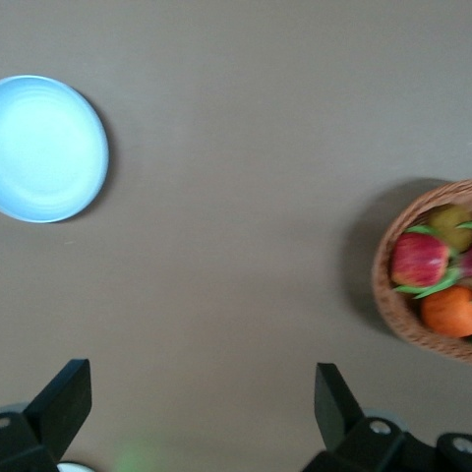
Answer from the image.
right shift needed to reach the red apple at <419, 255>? yes
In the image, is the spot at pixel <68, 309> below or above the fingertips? above
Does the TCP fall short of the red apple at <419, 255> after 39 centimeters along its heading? no
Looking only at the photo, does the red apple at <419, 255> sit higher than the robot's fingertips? yes
